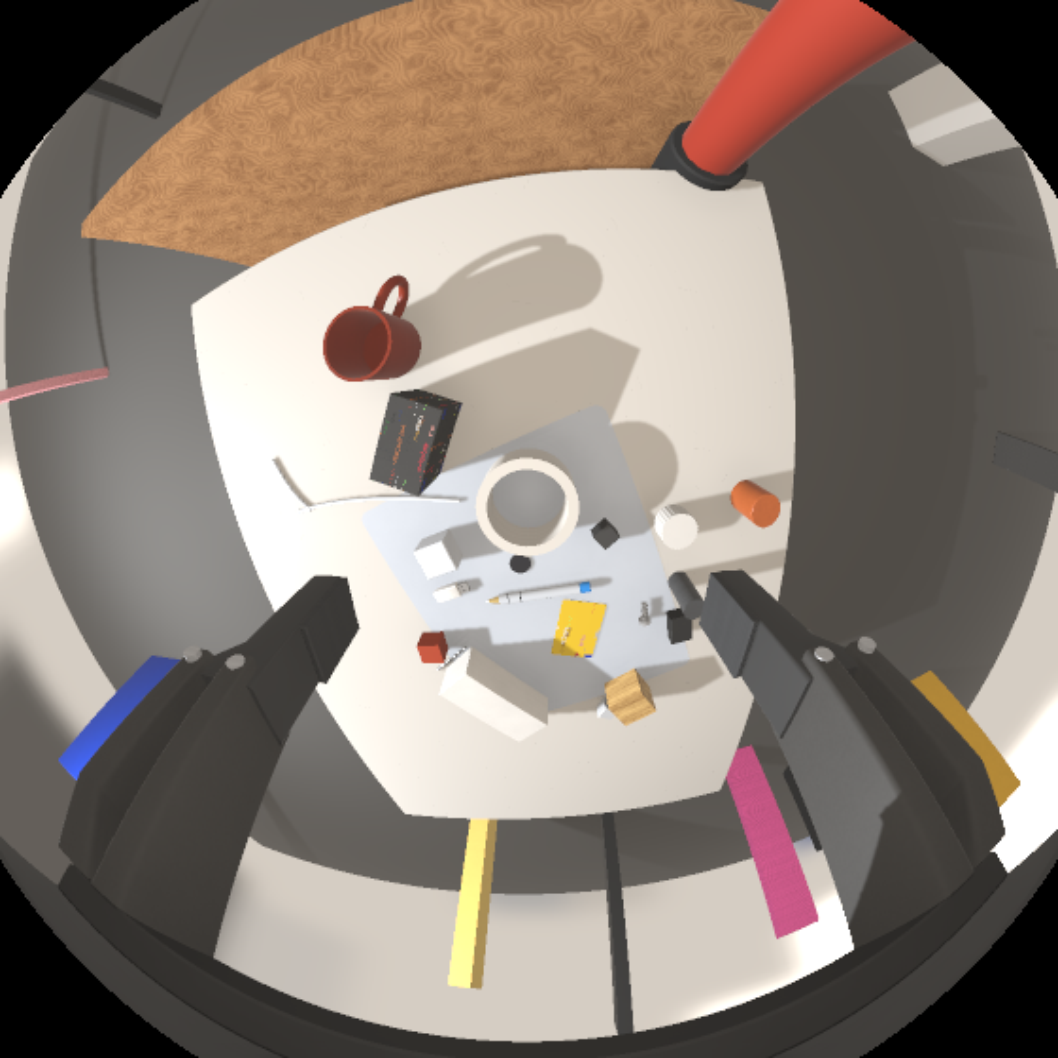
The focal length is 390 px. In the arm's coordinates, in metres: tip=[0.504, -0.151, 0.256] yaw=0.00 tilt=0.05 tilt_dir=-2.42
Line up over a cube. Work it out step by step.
Cube: at (605, 533)
Going straight down, the gripper lands at: (537, 437)
Error right in the image ~ 0.070 m
Error up in the image ~ -0.096 m
Image right, in the arm's axes = (cos(yaw), sin(yaw)) = (cos(0.00), sin(0.00)) = (1.000, 0.000)
Image up, in the arm's axes = (-sin(yaw), cos(yaw)) = (0.000, 1.000)
Move = error right * image right + error up * image up = 0.070 * (1.000, 0.000) + (-0.096) * (0.000, 1.000) = (0.070, -0.096) m
Goal = tip + move = (0.504, -0.151) + (0.070, -0.096) = (0.574, -0.247) m
Length of the move = sqrt(0.070**2 + (-0.096)**2) = 0.119 m
Lined up to begin with (within 0.02 m)? 0.119 >= 0.02, so no
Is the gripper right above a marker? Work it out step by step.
Marker: at (541, 594)
Going straight down, the gripper lands at: (537, 437)
Error right in the image ~ 0.003 m
Error up in the image ~ -0.174 m
Image right, in the arm's axes = (cos(yaw), sin(yaw)) = (cos(0.00), sin(0.00)) = (1.000, 0.000)
Image up, in the arm's axes = (-sin(yaw), cos(yaw)) = (0.000, 1.000)
Move = error right * image right + error up * image up = 0.003 * (1.000, 0.000) + (-0.174) * (0.000, 1.000) = (0.003, -0.174) m
Goal = tip + move = (0.504, -0.151) + (0.003, -0.174) = (0.507, -0.325) m
Length of the move = sqrt(0.003**2 + (-0.174)**2) = 0.174 m
Lined up (within 0.02 m)? 0.174 >= 0.02, so no
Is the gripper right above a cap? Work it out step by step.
Cap: at (675, 526)
Going straight down, the gripper lands at: (537, 437)
Error right in the image ~ 0.142 m
Error up in the image ~ -0.084 m
Image right, in the arm's axes = (cos(yaw), sin(yaw)) = (cos(0.00), sin(0.00)) = (1.000, 0.000)
Image up, in the arm's axes = (-sin(yaw), cos(yaw)) = (0.000, 1.000)
Move = error right * image right + error up * image up = 0.142 * (1.000, 0.000) + (-0.084) * (0.000, 1.000) = (0.142, -0.084) m
Goal = tip + move = (0.504, -0.151) + (0.142, -0.084) = (0.646, -0.235) m
Length of the move = sqrt(0.142**2 + (-0.084)**2) = 0.165 m
Lined up (within 0.02 m)? 0.165 >= 0.02, so no
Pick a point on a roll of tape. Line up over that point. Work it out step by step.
Roll of tape: at (528, 535)
Going straight down, the gripper lands at: (537, 437)
Error right in the image ~ -0.010 m
Error up in the image ~ -0.097 m
Image right, in the arm's axes = (cos(yaw), sin(yaw)) = (cos(0.00), sin(0.00)) = (1.000, 0.000)
Image up, in the arm's axes = (-sin(yaw), cos(yaw)) = (0.000, 1.000)
Move = error right * image right + error up * image up = -0.010 * (1.000, 0.000) + (-0.097) * (0.000, 1.000) = (-0.010, -0.097) m
Goal = tip + move = (0.504, -0.151) + (-0.010, -0.097) = (0.494, -0.248) m
Length of the move = sqrt((-0.010)**2 + (-0.097)**2) = 0.098 m
Lined up to begin with (within 0.02 m)? 0.098 >= 0.02, so no
